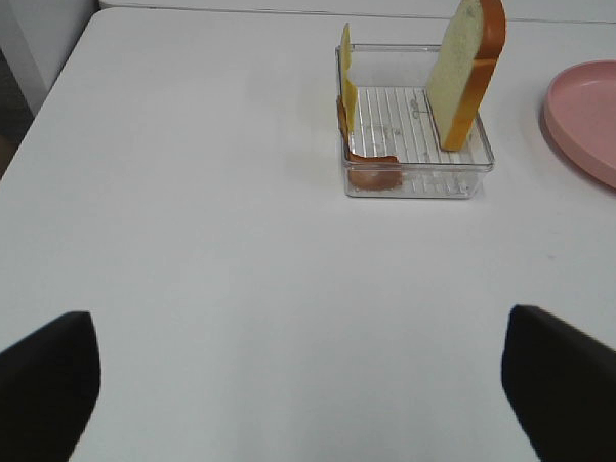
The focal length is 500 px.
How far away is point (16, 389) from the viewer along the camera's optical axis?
0.088m

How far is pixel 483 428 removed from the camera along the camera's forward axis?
1.159 feet

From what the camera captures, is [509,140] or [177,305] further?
[509,140]

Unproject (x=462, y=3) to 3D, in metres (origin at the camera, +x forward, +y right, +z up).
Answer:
(0.487, 0.149, 0.220)

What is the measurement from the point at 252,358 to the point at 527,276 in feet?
0.784

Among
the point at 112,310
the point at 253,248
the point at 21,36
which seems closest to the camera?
the point at 112,310

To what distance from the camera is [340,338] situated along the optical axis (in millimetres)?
390

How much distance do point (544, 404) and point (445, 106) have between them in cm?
44.9

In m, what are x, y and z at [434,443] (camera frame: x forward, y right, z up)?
(0.346, 0.084, -0.141)

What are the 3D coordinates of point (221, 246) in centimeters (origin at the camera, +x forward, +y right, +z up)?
(43.9, -7.5, -1.3)

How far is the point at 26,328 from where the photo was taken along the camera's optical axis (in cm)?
38.4

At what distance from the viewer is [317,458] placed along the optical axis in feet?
1.104

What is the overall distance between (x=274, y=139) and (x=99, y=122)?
0.612 feet

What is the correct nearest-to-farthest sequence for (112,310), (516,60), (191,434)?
(191,434) → (112,310) → (516,60)

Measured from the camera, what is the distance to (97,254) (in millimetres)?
428

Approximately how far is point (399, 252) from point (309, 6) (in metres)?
0.426

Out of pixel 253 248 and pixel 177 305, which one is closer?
pixel 177 305

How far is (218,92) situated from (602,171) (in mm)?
403

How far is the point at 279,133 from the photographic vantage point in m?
0.534

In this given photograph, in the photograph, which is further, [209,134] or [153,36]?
[153,36]

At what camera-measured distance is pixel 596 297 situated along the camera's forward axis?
0.423 metres

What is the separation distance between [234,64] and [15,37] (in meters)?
0.233

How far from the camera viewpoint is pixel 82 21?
0.659m
